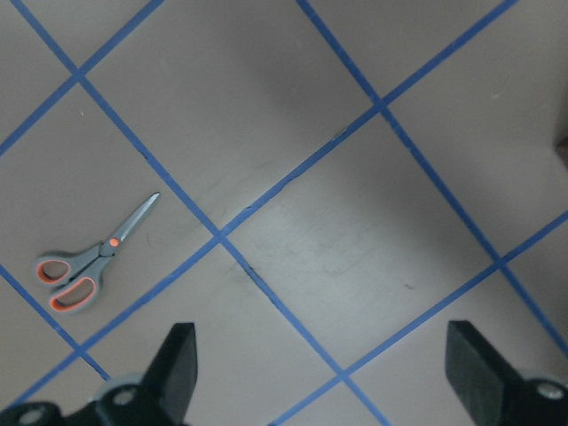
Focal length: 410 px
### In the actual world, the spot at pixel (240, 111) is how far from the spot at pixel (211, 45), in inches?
Approx. 3.0 in

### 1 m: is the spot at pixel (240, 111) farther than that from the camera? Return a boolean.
False

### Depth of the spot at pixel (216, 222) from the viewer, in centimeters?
Approx. 48.0 cm

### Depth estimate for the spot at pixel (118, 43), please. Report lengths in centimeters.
Approx. 44.1 cm

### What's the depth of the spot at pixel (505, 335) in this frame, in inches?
Approx. 19.6 in

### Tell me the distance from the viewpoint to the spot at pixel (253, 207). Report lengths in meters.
Approx. 0.476 m

